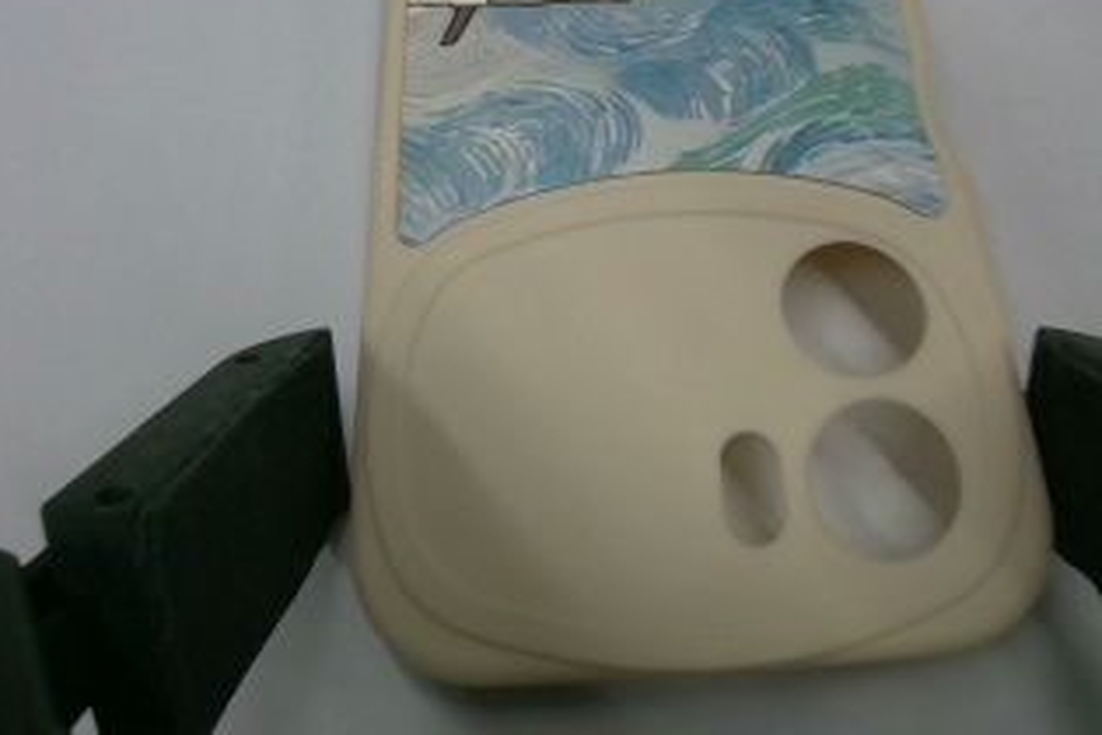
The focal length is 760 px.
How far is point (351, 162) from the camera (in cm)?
14.2
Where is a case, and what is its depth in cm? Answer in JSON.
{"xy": [676, 421], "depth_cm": 7.9}
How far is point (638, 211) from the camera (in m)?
0.086
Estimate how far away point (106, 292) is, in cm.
13.5
